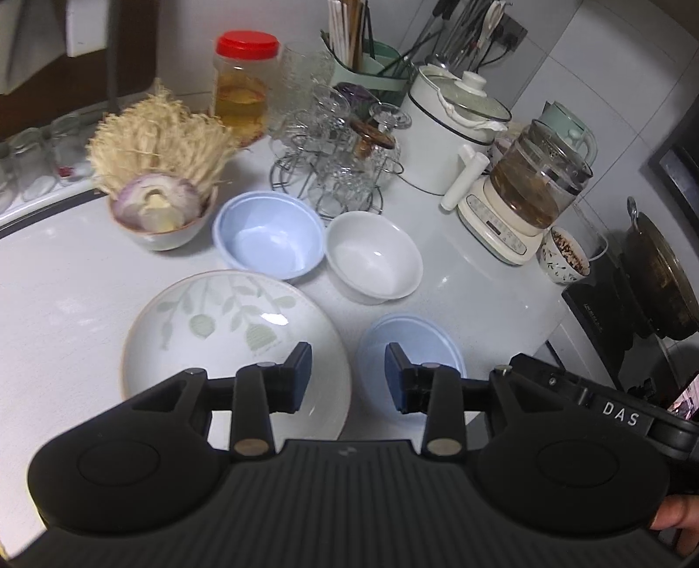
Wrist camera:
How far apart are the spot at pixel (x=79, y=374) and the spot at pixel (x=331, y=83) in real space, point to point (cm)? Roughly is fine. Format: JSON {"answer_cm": 50}
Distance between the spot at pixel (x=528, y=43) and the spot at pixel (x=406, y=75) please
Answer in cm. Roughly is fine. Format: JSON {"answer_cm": 57}
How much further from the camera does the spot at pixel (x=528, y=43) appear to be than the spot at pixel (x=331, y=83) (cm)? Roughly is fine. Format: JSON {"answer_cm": 23}
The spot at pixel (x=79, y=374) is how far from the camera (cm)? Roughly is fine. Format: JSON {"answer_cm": 21}
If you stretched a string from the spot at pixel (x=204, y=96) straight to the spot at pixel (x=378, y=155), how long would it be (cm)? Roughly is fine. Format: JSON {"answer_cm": 32}
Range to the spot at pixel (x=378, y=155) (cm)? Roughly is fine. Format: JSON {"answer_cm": 37}
